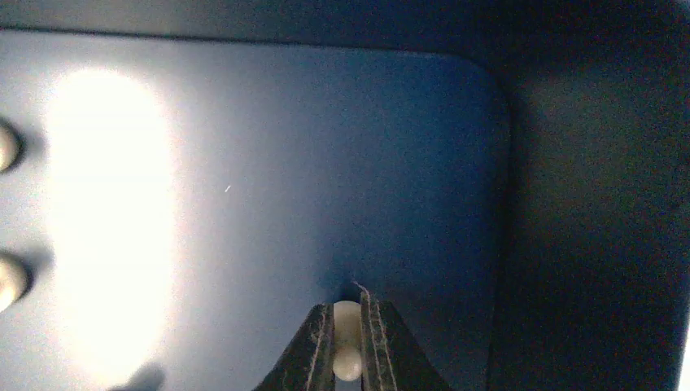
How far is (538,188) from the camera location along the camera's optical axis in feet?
0.307

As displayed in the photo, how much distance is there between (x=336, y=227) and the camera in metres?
0.104

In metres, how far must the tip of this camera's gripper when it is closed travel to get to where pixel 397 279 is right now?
0.021

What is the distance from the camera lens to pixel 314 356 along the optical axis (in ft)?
0.212

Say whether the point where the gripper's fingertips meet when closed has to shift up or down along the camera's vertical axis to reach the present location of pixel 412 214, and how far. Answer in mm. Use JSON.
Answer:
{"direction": "up", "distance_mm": 29}

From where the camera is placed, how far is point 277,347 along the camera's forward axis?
0.353 ft

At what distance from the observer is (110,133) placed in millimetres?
93

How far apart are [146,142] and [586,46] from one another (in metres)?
0.107

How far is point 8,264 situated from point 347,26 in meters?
0.109

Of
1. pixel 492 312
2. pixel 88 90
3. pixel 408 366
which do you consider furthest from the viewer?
pixel 492 312

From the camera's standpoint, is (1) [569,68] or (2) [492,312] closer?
(1) [569,68]

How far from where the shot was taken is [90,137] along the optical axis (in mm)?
93

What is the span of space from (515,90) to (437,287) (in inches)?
2.48

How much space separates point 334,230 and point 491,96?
61mm

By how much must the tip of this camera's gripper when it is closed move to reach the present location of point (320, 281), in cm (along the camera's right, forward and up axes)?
(-1.0, 1.1, 0.9)

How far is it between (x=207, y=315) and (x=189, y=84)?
0.066 meters

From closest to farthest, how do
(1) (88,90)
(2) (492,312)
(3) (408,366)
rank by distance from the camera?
(3) (408,366) → (1) (88,90) → (2) (492,312)

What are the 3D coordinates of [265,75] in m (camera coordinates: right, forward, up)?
(-0.022, 0.096, 0.034)

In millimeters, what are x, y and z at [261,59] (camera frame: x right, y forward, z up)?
(-23, 95, 38)

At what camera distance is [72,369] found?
0.102 metres

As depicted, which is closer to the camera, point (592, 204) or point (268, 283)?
point (592, 204)

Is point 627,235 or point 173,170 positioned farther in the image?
point 173,170

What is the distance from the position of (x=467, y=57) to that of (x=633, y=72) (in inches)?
1.69

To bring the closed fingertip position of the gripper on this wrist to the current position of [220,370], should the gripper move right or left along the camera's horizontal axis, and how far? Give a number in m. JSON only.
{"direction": "left", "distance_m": 0.041}

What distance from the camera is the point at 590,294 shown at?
0.253ft

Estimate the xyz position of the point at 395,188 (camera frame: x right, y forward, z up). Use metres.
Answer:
(0.015, 0.104, 0.003)

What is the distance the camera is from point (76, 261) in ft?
0.319
